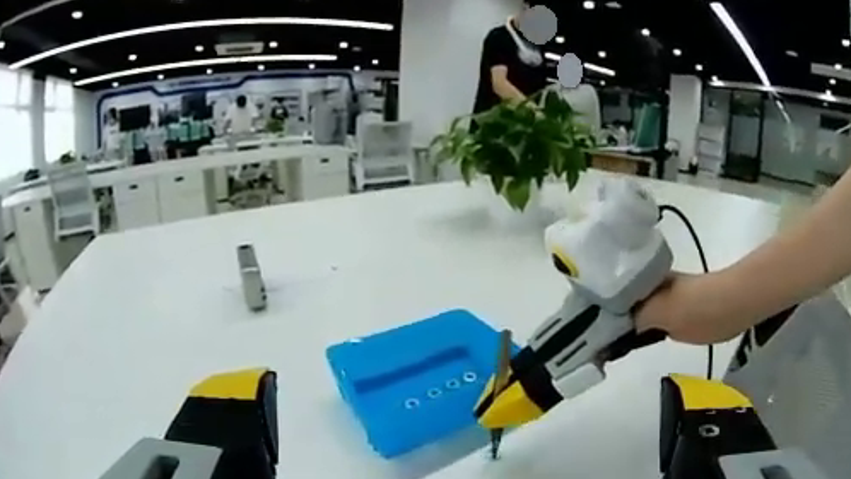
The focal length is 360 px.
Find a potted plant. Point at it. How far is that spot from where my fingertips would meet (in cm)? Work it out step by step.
Where the fingertips would meet: at (483, 371), depth ≈ 11.6 cm
Potted plant: at (518, 142), depth ≈ 74.3 cm
Ahead = object depth - fingertip depth = 74.3 - 11.6 = 62.7 cm
Right of the fingertips ≈ 9.1 cm
Down from the fingertips ≈ -18.2 cm
Straight-line distance = √(ahead² + right² + down²) = √(62.7² + 9.1² + (-18.2)²) = 65.9 cm
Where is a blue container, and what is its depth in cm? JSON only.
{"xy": [412, 380], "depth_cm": 34.0}
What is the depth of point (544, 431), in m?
0.275
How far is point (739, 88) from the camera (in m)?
4.345
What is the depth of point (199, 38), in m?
3.923
